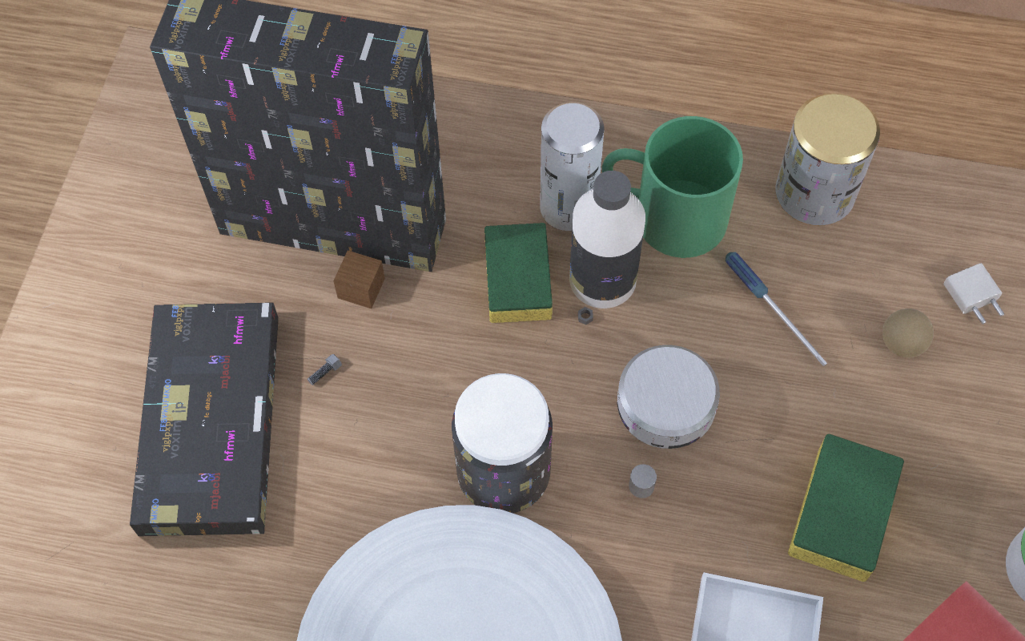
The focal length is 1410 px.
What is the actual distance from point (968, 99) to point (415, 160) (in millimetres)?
1445

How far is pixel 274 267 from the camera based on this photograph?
4.207ft

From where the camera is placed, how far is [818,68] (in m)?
2.318

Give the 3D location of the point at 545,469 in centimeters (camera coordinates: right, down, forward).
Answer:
(2.7, 11.9, 113.1)

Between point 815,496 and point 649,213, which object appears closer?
point 815,496

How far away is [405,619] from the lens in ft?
3.701

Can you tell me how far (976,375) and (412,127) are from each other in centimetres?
53.9

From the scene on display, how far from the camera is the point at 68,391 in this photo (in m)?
1.227

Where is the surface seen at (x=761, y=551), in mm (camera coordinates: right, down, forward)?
(205, 189, 1156)

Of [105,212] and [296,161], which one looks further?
[105,212]

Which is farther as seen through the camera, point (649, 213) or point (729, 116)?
point (729, 116)

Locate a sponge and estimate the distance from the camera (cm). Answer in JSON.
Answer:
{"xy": [518, 272], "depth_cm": 124.5}

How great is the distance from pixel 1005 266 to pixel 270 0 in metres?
1.492

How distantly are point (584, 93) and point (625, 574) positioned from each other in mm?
1288

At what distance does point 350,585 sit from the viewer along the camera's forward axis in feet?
3.703

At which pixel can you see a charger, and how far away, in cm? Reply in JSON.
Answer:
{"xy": [974, 290], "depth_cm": 124.7}

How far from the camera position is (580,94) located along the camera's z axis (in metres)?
2.298

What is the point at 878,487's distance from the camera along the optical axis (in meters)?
1.145

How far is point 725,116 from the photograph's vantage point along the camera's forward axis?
2276 millimetres
